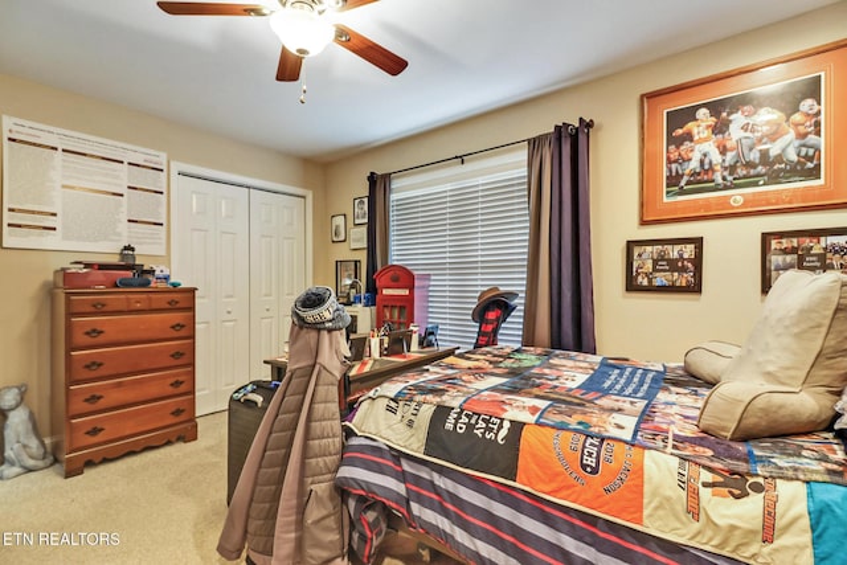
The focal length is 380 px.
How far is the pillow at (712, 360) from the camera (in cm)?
179.5
